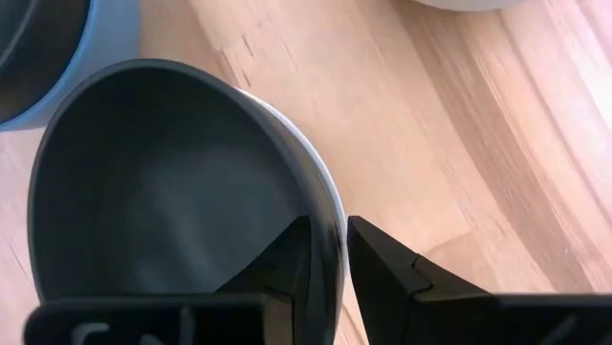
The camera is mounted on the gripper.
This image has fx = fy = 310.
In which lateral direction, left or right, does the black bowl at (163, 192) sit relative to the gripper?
Left.
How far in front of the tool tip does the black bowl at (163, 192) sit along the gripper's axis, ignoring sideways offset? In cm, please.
5.3 cm.
